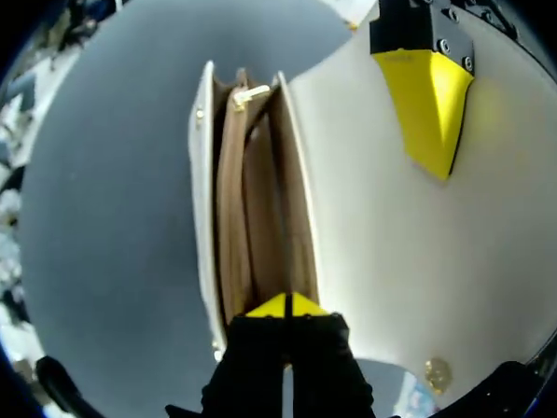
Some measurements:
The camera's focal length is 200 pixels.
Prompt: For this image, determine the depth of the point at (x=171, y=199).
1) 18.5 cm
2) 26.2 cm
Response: 1)

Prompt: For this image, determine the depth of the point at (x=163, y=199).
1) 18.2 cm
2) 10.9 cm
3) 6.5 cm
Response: 1)

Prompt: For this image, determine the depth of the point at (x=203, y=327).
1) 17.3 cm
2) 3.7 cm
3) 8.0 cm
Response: 1)

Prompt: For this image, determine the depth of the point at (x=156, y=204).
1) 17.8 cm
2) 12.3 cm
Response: 1)

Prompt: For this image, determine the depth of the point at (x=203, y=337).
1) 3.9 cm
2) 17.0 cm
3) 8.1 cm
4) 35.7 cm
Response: 2)

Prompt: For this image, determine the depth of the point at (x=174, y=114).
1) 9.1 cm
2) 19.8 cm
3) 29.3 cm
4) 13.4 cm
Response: 2)

